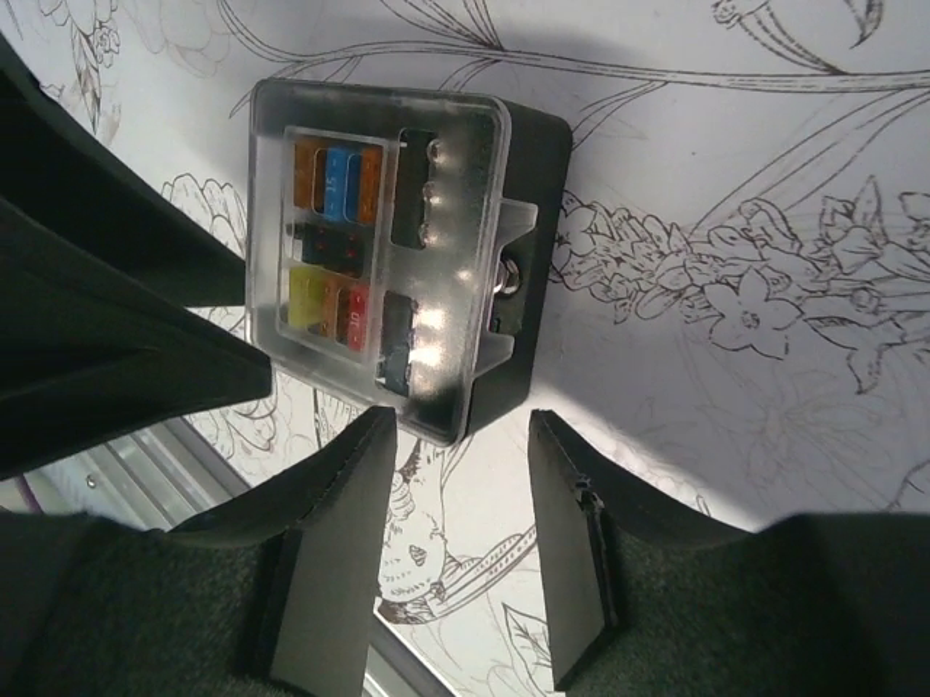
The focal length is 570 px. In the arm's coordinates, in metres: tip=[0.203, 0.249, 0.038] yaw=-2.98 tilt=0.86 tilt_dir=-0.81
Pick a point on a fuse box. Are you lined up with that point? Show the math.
Fuse box: at (404, 204)
Going straight down, the gripper lands at: (447, 420)
Offset right in the picture ≈ -0.009 m
Offset up in the picture ≈ 0.054 m
Picture right, in the arm's axes = (cos(yaw), sin(yaw)) = (cos(-2.98), sin(-2.98)) = (-0.987, -0.161)
Picture up, in the arm's axes = (-sin(yaw), cos(yaw)) = (0.161, -0.987)
Move = offset right × picture right + offset up × picture up = -0.009 × (-0.987, -0.161) + 0.054 × (0.161, -0.987) = (0.018, -0.052) m
Goal = tip + move = (0.203, 0.249) + (0.018, -0.052) = (0.221, 0.197) m
Length of the move = √(0.018² + (-0.052)²) = 0.055 m
Lined up (within 0.02 m)? 0.055 ≥ 0.02, so no
